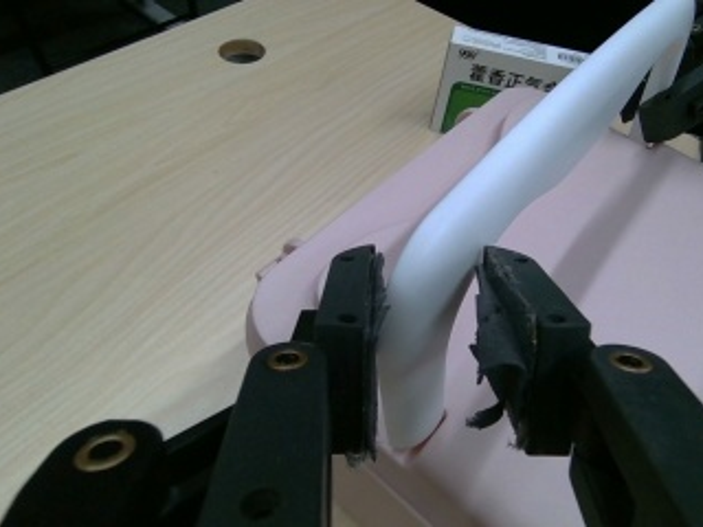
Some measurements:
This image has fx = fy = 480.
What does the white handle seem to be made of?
Smooth plastic
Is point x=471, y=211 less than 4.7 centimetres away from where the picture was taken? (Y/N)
N
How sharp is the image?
The image is somewhat soft and grainy, with limited fine detail.
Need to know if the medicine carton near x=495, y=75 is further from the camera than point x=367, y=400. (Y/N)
Y
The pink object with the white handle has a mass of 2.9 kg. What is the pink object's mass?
2.9 kg
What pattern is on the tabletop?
The tabletop has a pale wood-grain pattern of fine streaks.
